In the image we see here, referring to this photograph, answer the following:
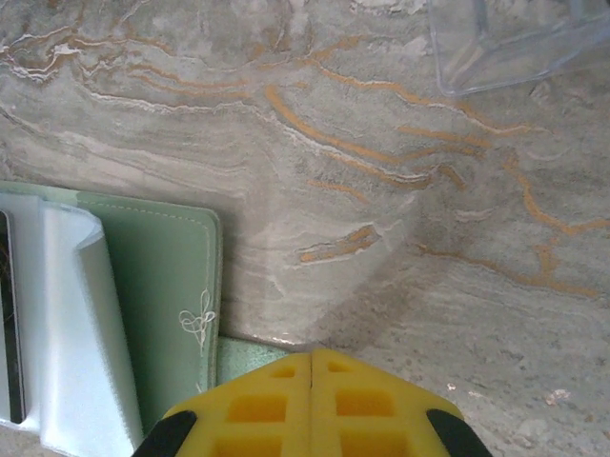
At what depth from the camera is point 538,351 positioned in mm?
95

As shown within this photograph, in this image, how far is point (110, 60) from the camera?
0.122 metres

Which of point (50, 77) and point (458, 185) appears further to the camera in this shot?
point (50, 77)

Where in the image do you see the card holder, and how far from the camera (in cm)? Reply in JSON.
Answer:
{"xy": [152, 286], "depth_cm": 12.3}

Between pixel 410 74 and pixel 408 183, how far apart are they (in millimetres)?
28

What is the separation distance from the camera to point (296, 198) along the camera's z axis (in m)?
0.109

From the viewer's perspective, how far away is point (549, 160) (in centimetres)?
8.8

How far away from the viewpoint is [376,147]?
100mm

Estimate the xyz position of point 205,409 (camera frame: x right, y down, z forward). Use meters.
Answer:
(-0.018, 0.032, 0.065)

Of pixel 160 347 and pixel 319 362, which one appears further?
pixel 160 347

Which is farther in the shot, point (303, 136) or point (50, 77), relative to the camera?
point (50, 77)

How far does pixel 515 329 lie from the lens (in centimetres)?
9.6

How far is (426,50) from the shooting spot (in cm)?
9.3

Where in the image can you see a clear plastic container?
(515, 38)

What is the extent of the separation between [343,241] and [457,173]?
3.5 centimetres

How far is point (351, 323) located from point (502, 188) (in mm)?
54

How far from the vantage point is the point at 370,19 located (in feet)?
0.315

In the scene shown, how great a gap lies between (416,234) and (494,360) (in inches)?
1.54

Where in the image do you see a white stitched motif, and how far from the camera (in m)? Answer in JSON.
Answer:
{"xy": [198, 319], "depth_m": 0.118}

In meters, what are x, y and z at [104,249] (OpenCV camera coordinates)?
(-0.060, 0.006, 0.110)
